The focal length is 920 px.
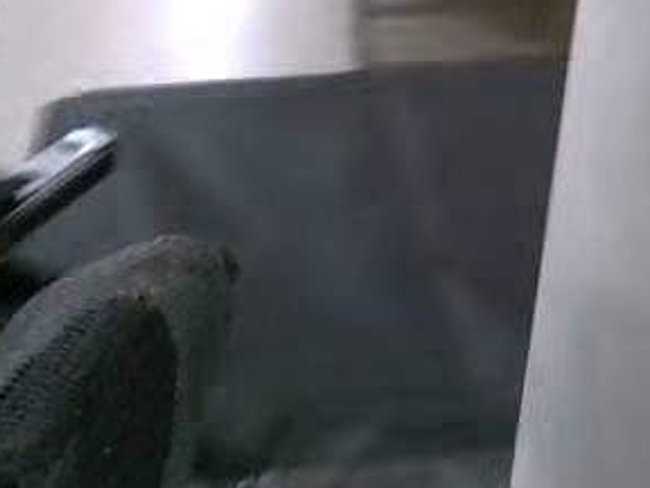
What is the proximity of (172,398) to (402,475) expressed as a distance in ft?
0.66

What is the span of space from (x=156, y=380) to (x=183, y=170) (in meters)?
0.32

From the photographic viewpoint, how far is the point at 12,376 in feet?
0.24

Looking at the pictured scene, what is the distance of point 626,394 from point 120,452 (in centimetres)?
4.1

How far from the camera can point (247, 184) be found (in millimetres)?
385

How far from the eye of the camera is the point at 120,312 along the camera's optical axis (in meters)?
0.08

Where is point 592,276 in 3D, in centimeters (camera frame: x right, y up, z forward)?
(2.1, -0.3, 7.0)

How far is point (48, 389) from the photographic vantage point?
72mm

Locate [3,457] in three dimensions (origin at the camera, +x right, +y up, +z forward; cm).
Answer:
(-2.2, -1.5, 6.8)

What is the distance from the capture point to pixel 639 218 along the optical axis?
0.06 m

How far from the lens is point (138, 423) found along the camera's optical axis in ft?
0.26

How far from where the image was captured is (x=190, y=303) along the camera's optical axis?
0.09 m

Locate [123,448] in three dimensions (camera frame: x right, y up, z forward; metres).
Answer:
(-0.016, -0.016, 0.078)

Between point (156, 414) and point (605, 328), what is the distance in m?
0.04

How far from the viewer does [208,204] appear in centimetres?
37.8

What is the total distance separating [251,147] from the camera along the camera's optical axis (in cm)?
40.4
